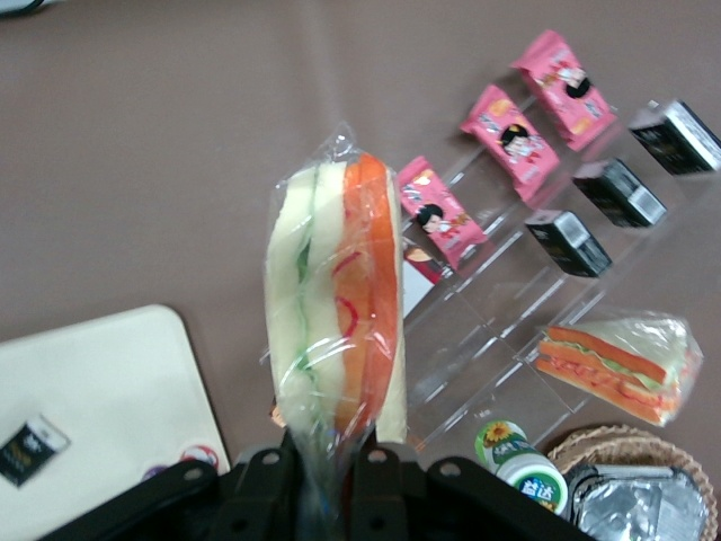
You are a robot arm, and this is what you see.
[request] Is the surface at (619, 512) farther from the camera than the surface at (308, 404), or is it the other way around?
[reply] the surface at (619, 512)
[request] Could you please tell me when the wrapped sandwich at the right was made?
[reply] I'm sorry, but the photo doesn't show when that sandwich was made, so I can't tell.
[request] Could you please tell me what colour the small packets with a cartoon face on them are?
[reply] The small packets with the cartoon face are pink.
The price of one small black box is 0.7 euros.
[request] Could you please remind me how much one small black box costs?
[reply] One small black box costs 0.7 euros.
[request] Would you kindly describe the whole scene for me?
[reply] A gripper at the bottom of the view is in front of a large wrapped sandwich, above a brownish-grey surface. Behind it, a clear divided rack holds pink packets and small black boxes, with another wrapped sandwich nearby. There is also a pale tray at the left, and a white and green container beside a woven basket at the lower right.
